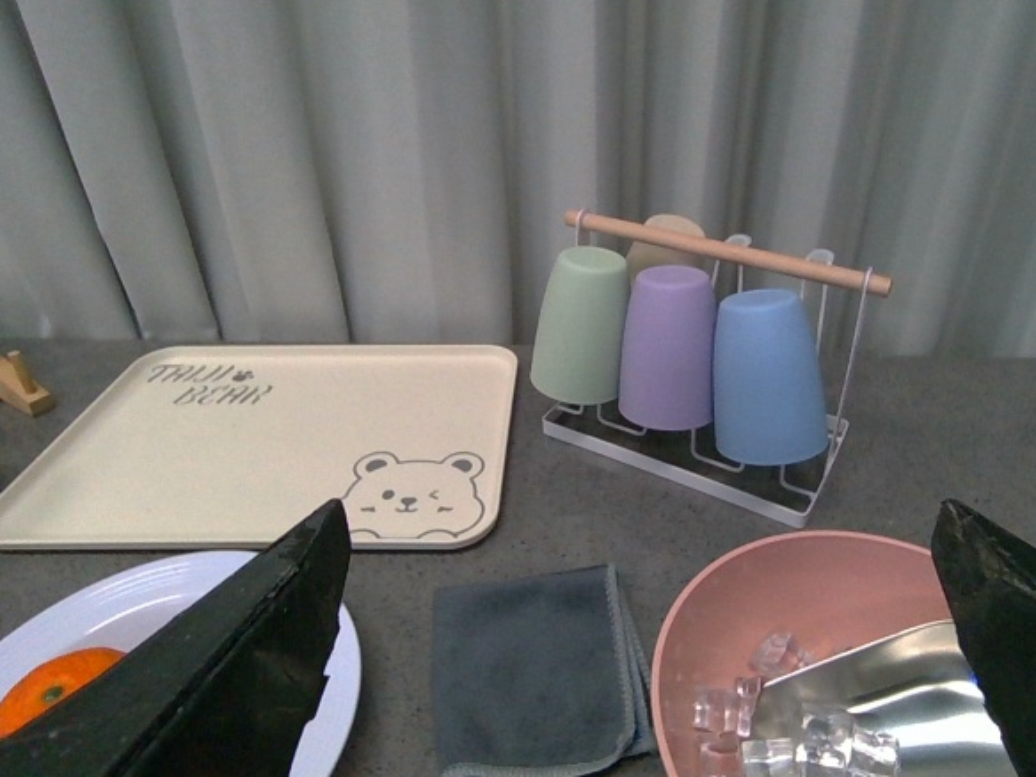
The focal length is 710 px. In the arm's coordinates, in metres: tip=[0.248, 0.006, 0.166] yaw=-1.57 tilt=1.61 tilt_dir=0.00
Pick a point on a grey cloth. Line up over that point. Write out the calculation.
Grey cloth: at (539, 669)
Going straight down, the gripper lands: below the picture
Error right in the picture ~ -0.034 m
Error up in the picture ~ 0.197 m
Picture right, in the arm's axes = (cos(yaw), sin(yaw)) = (cos(-1.57), sin(-1.57)) = (0.001, -1.000)
Picture up, in the arm's axes = (-sin(yaw), cos(yaw)) = (1.000, 0.001)
Move = error right * picture right + error up * picture up = -0.034 * (0.001, -1.000) + 0.197 * (1.000, 0.001) = (0.197, 0.034) m
New position = tip + move = (0.248, 0.006) + (0.197, 0.034) = (0.445, 0.040) m
Length of the move = sqrt(0.197**2 + 0.034**2) = 0.200 m
Already lined up (within 0.02 m)? 0.200 >= 0.02, so no
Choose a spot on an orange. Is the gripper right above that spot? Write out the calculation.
Orange: at (68, 671)
Going straight down, the gripper lands: below the picture
Error right in the picture ~ -0.265 m
Error up in the picture ~ 0.158 m
Picture right, in the arm's axes = (cos(yaw), sin(yaw)) = (cos(-1.57), sin(-1.57)) = (0.001, -1.000)
Picture up, in the arm's axes = (-sin(yaw), cos(yaw)) = (1.000, 0.001)
Move = error right * picture right + error up * picture up = -0.265 * (0.001, -1.000) + 0.158 * (1.000, 0.001) = (0.158, 0.265) m
New position = tip + move = (0.248, 0.006) + (0.158, 0.265) = (0.406, 0.271) m
Length of the move = sqrt(0.158**2 + 0.265**2) = 0.309 m
Lined up (within 0.02 m)? 0.309 >= 0.02, so no
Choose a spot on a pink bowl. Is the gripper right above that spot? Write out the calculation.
Pink bowl: at (839, 589)
Going straight down, the gripper lands: below the picture
Error right in the picture ~ 0.130 m
Error up in the picture ~ 0.198 m
Picture right, in the arm's axes = (cos(yaw), sin(yaw)) = (cos(-1.57), sin(-1.57)) = (0.001, -1.000)
Picture up, in the arm's axes = (-sin(yaw), cos(yaw)) = (1.000, 0.001)
Move = error right * picture right + error up * picture up = 0.130 * (0.001, -1.000) + 0.198 * (1.000, 0.001) = (0.198, -0.130) m
New position = tip + move = (0.248, 0.006) + (0.198, -0.130) = (0.446, -0.124) m
Length of the move = sqrt(0.198**2 + (-0.130)**2) = 0.237 m
Lined up (within 0.02 m)? 0.237 >= 0.02, so no
